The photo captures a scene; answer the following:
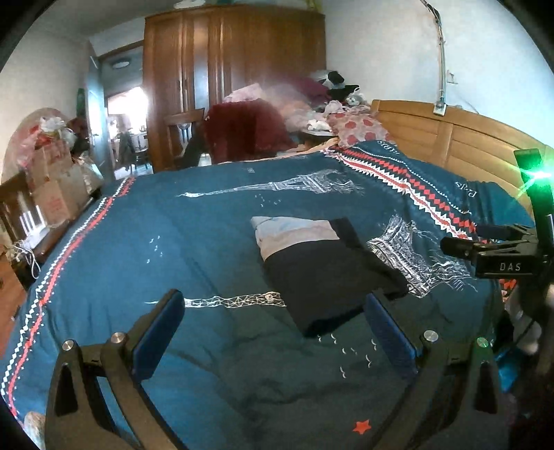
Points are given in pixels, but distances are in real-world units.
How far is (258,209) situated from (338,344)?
1.684 feet

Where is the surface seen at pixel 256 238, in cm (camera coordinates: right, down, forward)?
(-5.7, 1.9, 57.8)

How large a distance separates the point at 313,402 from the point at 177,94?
232.2 centimetres

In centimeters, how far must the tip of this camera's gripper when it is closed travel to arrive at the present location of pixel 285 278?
29.9

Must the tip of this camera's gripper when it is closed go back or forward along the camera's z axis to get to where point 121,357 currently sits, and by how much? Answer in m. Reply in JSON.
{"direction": "back", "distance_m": 0.081}

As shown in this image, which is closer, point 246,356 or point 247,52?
point 246,356

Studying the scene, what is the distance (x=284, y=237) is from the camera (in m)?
0.538

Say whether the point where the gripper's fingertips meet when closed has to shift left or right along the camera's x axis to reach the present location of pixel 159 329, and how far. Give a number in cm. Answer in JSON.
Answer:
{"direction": "left", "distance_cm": 5.0}

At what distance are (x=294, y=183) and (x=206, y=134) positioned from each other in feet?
3.285

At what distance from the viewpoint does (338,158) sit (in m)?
1.223

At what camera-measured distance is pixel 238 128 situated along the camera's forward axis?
4.826 feet

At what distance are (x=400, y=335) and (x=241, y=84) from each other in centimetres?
230.1

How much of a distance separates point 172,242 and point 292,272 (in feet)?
1.142

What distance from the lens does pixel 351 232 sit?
1.839 feet

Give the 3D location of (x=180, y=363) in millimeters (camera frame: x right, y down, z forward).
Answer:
(-150, 206, 260)

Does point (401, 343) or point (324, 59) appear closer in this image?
point (401, 343)

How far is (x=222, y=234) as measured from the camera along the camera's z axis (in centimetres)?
59.2

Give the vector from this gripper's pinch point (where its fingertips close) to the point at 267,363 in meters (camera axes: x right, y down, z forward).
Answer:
(-0.015, 0.169, 0.152)

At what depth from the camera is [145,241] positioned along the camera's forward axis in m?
0.548

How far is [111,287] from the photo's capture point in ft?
1.240

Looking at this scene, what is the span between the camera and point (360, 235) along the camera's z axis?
0.587 meters

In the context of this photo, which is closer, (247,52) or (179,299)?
(179,299)

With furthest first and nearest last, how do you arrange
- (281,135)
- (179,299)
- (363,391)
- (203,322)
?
(281,135) > (203,322) > (363,391) > (179,299)

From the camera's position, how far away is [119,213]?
0.703 metres

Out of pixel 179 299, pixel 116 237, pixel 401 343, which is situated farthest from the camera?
pixel 116 237

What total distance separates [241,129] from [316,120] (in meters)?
0.610

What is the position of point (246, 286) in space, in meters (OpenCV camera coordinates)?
(-0.065, 0.115, 0.430)
